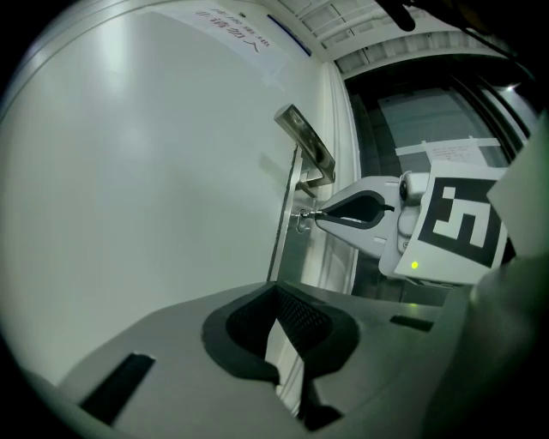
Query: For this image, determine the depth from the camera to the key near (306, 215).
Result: approximately 205 mm
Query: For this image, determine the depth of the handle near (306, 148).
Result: approximately 141 mm
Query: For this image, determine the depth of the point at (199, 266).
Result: approximately 110 mm
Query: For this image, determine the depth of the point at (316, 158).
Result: approximately 154 mm
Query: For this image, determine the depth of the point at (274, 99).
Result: approximately 184 mm
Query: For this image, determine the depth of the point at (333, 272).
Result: approximately 228 mm
